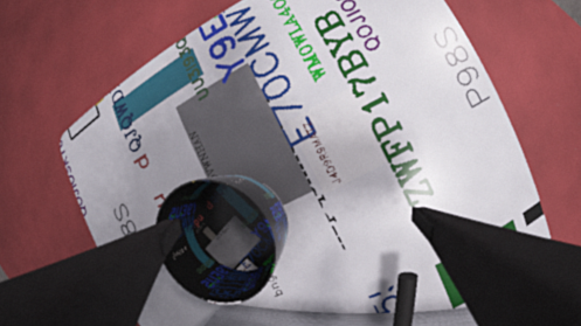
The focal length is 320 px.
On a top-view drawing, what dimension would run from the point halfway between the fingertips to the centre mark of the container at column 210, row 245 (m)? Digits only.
0.059
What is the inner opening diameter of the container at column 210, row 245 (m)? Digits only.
0.071
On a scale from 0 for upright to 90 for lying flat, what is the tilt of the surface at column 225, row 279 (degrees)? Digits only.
4
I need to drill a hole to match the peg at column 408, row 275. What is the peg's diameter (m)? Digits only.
0.012
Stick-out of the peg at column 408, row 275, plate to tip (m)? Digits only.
0.043
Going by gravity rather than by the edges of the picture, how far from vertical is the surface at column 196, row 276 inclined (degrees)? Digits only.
3
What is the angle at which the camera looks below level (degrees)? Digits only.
78
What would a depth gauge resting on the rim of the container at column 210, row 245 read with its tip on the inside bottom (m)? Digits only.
0.043
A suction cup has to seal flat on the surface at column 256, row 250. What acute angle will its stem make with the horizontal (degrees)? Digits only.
90
